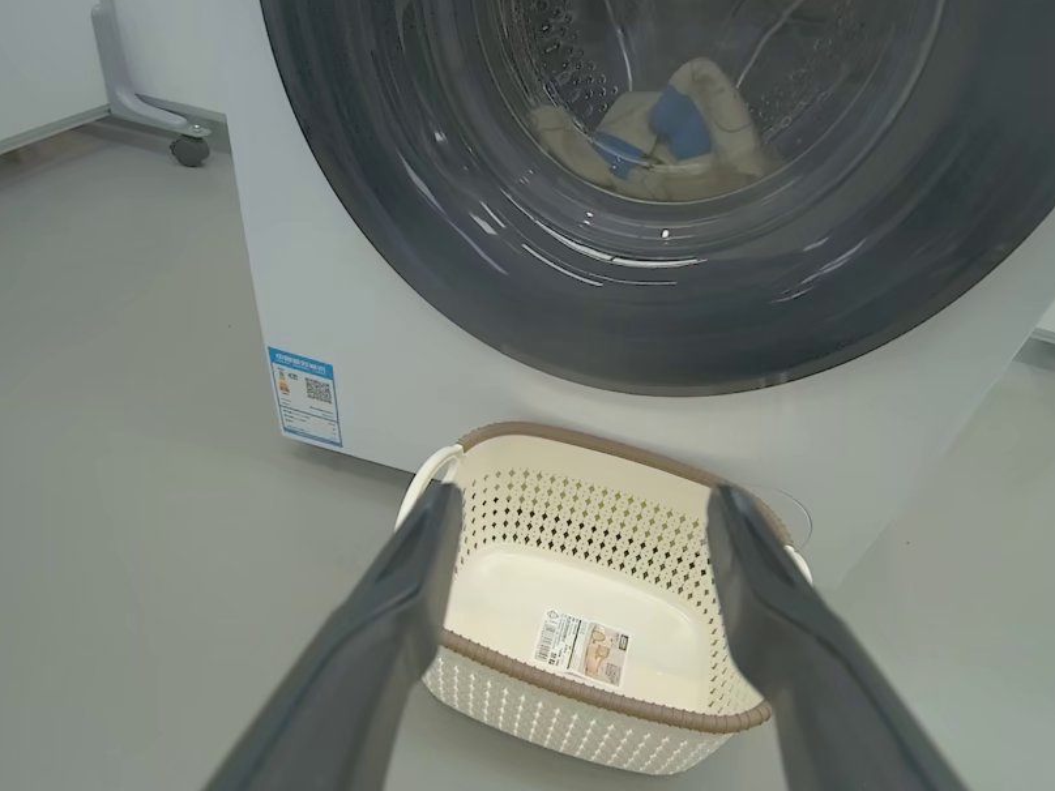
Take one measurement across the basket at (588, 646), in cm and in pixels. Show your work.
Physical size ≈ 25.7 cm
Opposite edges: (557, 428), (606, 764)
Size in the image = √((606 − 557)² + (764 − 428)²) = 340 px
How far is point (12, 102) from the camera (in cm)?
93.9
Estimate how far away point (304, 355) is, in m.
0.56
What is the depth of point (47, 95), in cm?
98.6
